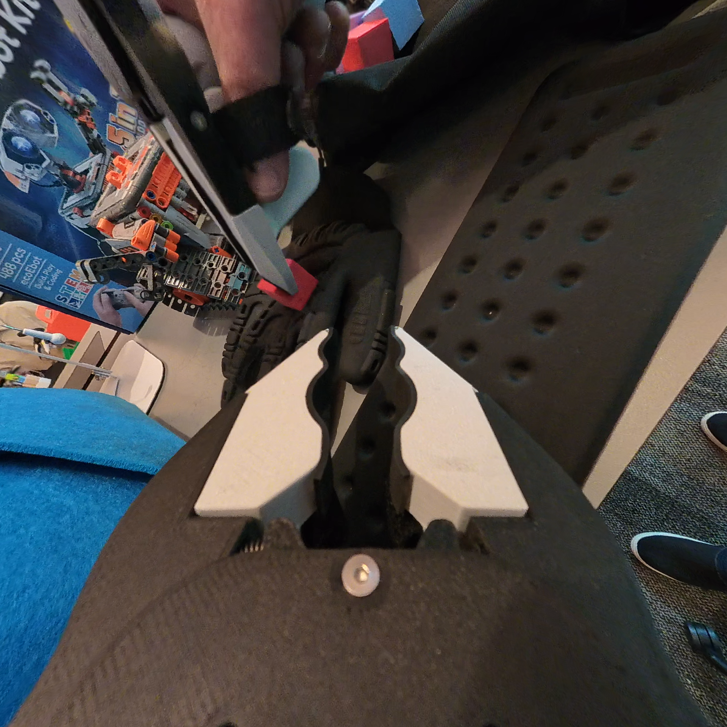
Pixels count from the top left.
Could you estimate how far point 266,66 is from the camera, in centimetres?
11.9 centimetres

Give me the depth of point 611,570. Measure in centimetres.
5.3 centimetres

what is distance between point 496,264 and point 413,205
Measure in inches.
4.0 inches

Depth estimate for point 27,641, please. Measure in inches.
2.9 inches

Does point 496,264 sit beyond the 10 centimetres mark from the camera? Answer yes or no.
Yes

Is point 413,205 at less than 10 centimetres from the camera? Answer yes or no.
No

